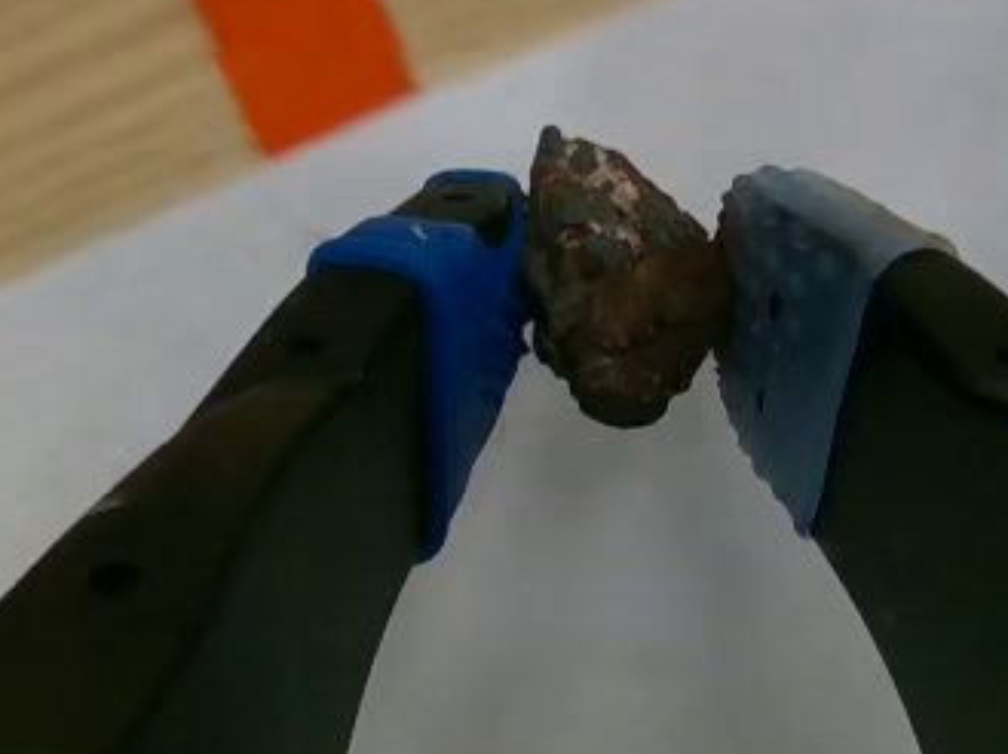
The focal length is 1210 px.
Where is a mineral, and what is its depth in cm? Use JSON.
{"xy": [620, 283], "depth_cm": 13.6}
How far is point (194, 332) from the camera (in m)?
0.140
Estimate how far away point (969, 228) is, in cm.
13.9
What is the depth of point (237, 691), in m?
0.080
